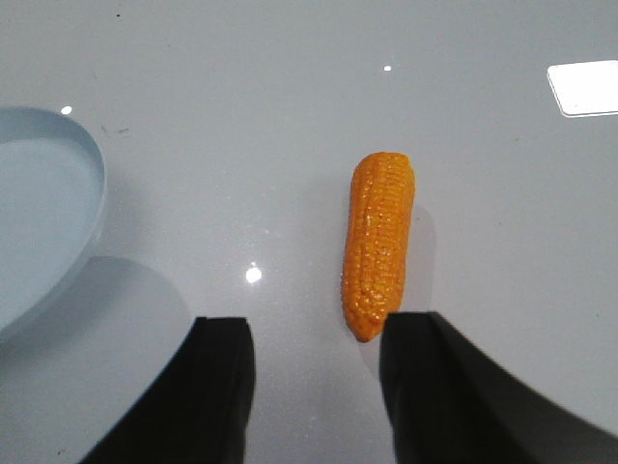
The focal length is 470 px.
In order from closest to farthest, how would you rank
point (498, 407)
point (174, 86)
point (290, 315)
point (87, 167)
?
point (498, 407), point (290, 315), point (87, 167), point (174, 86)

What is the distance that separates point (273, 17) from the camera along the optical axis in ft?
1.763

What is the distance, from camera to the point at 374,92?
1.437 ft

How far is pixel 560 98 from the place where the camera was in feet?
1.310

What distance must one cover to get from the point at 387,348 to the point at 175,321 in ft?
0.823

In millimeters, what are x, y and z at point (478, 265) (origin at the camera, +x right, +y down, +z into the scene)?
(115, 30, 319)

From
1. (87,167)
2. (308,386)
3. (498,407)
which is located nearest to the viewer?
(498,407)

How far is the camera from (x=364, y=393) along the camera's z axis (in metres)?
0.281

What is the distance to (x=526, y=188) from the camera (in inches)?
13.77

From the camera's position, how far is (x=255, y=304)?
1.066 feet

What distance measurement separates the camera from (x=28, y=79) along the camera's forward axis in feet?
1.746

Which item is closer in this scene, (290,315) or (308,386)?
(308,386)

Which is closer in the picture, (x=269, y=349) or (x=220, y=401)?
(x=220, y=401)

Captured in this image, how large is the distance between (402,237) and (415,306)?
48 mm

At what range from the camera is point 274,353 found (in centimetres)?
30.3

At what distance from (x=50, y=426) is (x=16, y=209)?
0.163m

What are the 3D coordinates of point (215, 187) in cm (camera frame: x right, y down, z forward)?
(-7.5, -2.8, 39.5)

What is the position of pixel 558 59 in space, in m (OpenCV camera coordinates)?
(0.225, -0.144, 0.427)

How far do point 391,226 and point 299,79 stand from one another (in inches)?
8.90

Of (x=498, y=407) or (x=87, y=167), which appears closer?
(x=498, y=407)

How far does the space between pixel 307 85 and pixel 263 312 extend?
0.238m

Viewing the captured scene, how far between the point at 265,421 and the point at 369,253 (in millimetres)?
116

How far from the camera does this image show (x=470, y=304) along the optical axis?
304 millimetres
